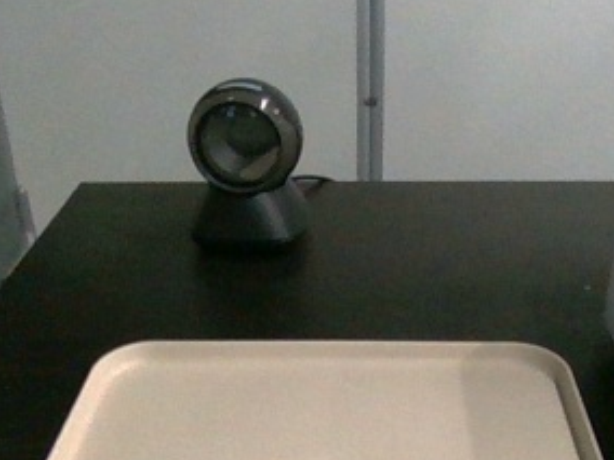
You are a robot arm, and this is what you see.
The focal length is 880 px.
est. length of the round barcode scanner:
133 millimetres
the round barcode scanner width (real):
80 millimetres
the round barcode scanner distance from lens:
676 millimetres
